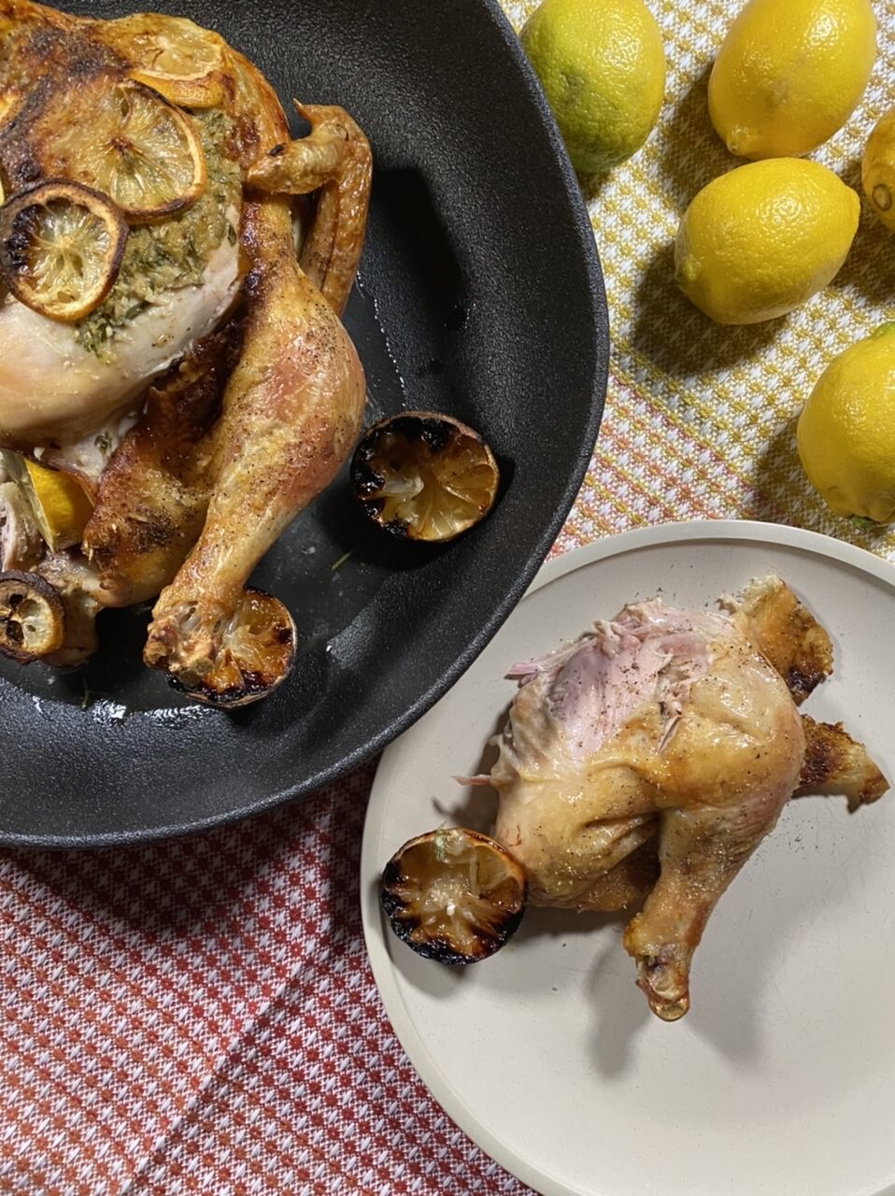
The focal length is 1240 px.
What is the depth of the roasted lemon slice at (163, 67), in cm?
41.3
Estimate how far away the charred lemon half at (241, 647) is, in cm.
44.1
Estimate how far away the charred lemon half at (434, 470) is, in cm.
47.6
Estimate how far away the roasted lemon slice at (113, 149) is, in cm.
39.5
